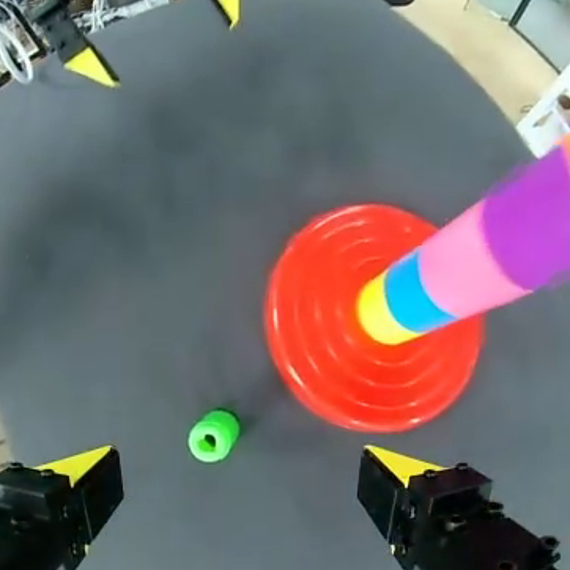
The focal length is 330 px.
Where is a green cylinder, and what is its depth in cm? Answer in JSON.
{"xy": [216, 435], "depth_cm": 18.1}
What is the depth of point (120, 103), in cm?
27.7
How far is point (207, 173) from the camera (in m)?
0.26
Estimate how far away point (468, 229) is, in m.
0.09
